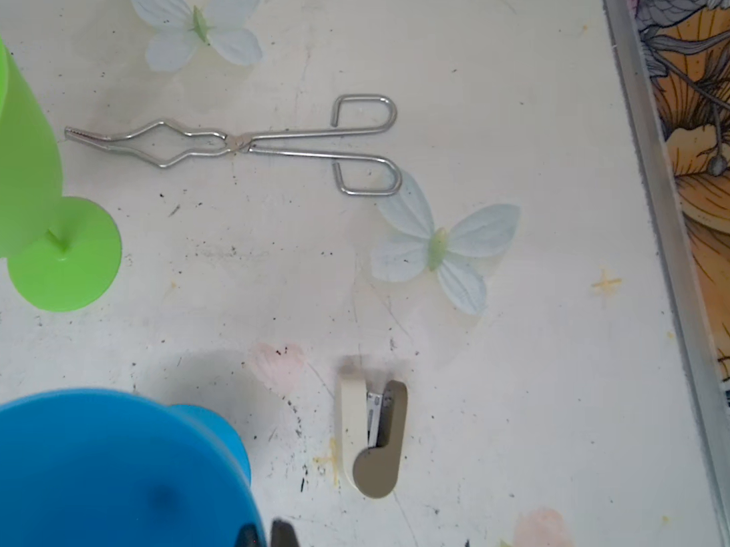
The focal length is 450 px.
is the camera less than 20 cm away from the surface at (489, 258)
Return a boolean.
false
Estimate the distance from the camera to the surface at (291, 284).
30.5 cm
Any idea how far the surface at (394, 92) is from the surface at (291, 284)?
16.5 cm
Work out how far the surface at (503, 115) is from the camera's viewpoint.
38.3 cm
